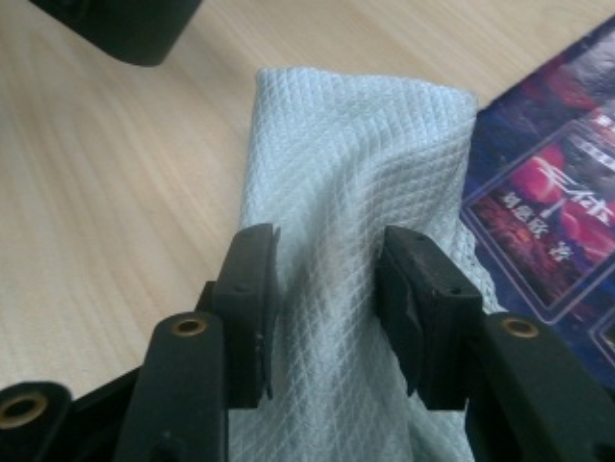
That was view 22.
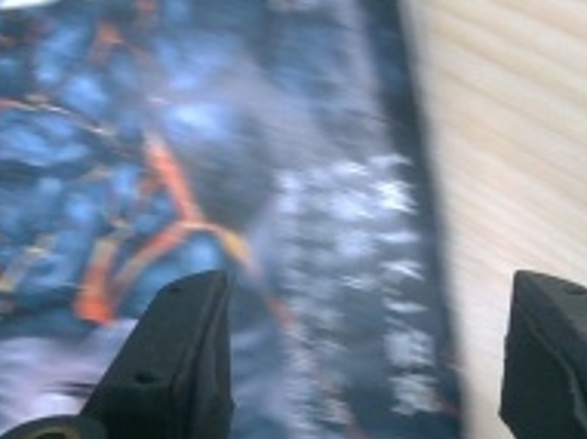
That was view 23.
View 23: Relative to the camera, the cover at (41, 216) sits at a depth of 16.8 cm.
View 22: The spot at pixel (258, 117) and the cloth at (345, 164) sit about 3.5 cm from each other.
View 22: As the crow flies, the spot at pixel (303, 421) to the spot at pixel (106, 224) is 9.2 cm.
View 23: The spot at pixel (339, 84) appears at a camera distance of 17.0 cm.
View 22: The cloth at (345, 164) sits 10.2 cm from the camera.
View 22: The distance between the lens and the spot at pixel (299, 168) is 10.8 cm.
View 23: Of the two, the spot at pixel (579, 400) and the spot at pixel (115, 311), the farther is the spot at pixel (115, 311).
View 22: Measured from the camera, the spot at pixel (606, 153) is 14.1 cm away.
